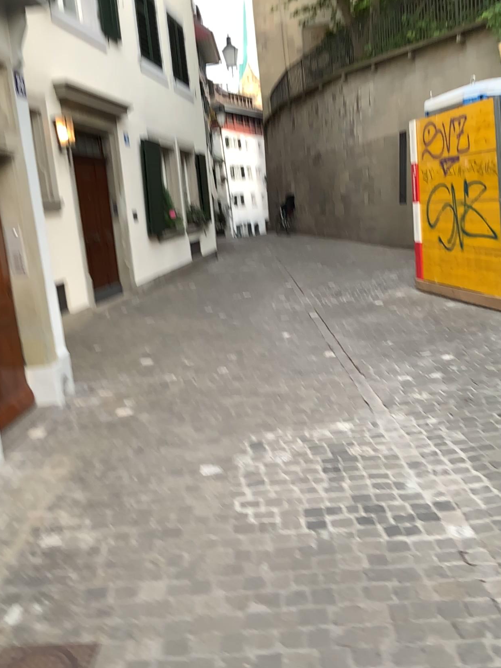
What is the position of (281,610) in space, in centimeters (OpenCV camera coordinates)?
(11, 100, 234)

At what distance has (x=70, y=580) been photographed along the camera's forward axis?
2.61 m

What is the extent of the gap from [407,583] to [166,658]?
3.06ft

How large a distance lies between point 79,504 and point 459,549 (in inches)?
71.0

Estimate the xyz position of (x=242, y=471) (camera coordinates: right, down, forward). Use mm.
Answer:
(-45, 744, 3505)

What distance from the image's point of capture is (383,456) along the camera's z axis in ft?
11.7

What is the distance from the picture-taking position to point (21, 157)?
4.55 m

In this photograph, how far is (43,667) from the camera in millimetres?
2155

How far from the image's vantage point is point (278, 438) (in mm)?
3928

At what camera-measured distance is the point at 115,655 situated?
2185 mm

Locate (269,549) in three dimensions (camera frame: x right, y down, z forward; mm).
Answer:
(79, 906, 2726)

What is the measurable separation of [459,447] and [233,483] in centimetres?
127

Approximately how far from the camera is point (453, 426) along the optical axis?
3.88 metres

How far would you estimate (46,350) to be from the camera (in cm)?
493

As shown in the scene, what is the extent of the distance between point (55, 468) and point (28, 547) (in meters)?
0.83

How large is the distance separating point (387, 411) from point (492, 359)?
1288mm

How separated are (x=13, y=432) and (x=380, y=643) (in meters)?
2.90

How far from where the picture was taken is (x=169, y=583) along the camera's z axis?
2.55 metres
